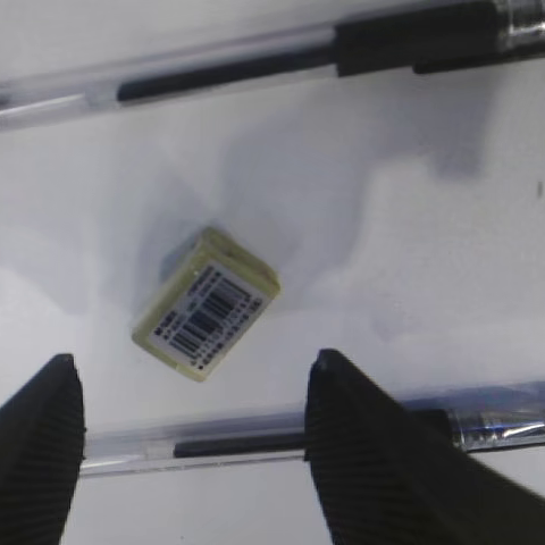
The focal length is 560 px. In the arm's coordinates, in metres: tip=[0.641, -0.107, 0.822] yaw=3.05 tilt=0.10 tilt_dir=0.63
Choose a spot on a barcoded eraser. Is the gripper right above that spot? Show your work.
Barcoded eraser: pixel (207, 302)
Where the gripper would land: (194, 332)
Gap right in the picture ≈ 0.003 m
Gap up in the picture ≈ 0.008 m
Picture right, in the arm's axes = (cos(yaw), sin(yaw)) = (cos(3.05), sin(3.05)) = (-0.996, 0.091)
Picture up, in the arm's axes = (-sin(yaw), cos(yaw)) = (-0.091, -0.996)
Move = gap right * picture right + gap up * picture up = 0.003 * (-0.996, 0.091) + 0.008 * (-0.091, -0.996) = (-0.004, -0.008) m
Goal = tip + move = (0.641, -0.107) + (-0.004, -0.008) = (0.637, -0.115) m
Distance to move = sqrt((-0.004)^2 + (-0.008)^2) = 0.009 m
Lined up (within 0.02 m)? 0.009 < 0.02, so yes
